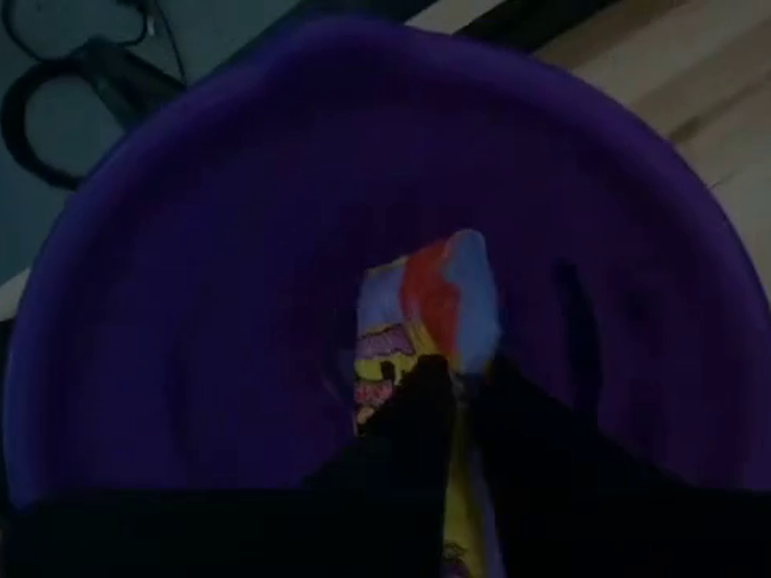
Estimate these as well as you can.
For the fingers to line up with the yellow packet at [426, 313], the hand should shift 0.4 in left.
